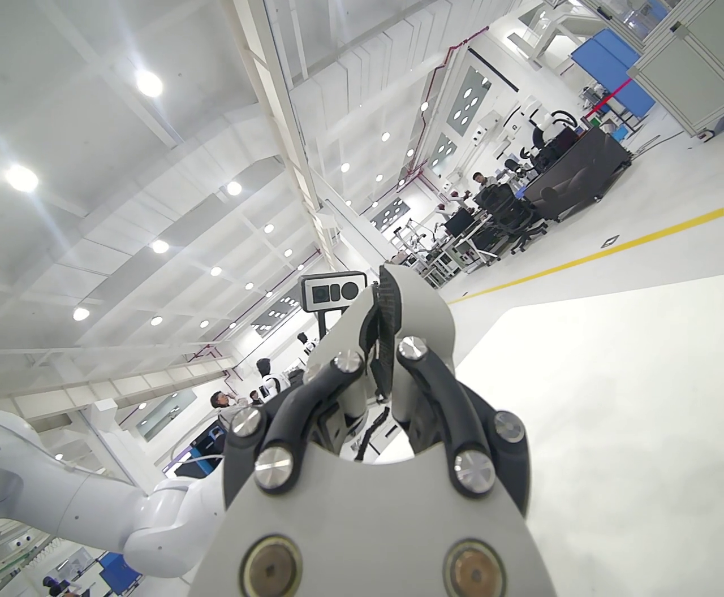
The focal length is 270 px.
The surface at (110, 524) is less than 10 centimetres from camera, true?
no

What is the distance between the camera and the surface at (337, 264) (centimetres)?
677.1 centimetres

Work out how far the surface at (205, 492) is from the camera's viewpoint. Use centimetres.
35.4 centimetres

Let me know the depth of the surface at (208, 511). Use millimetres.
339 millimetres

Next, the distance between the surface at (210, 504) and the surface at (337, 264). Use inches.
255.4 inches

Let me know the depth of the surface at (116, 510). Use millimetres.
323 millimetres

